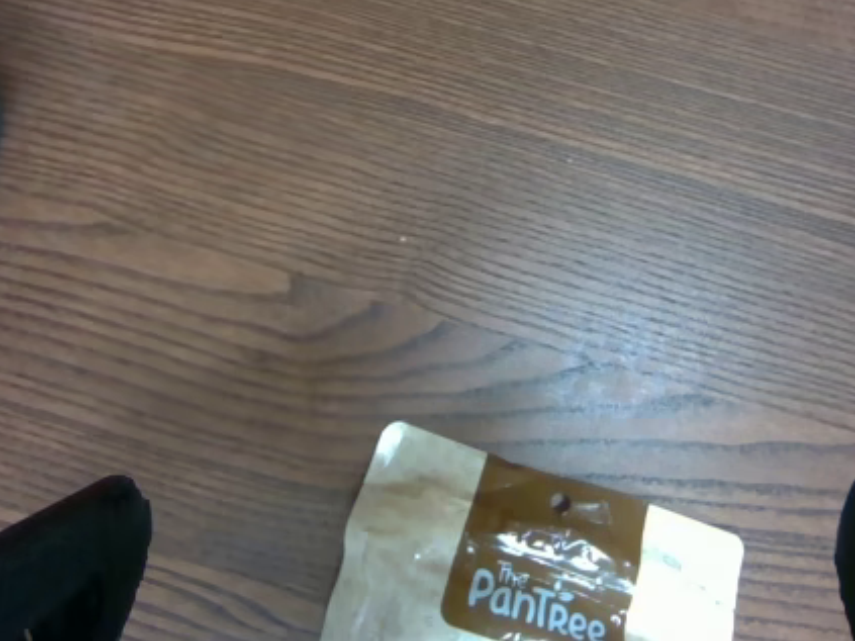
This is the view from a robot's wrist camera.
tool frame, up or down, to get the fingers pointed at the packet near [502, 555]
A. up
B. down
B
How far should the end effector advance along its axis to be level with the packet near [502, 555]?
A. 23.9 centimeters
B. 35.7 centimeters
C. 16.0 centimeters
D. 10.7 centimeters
D
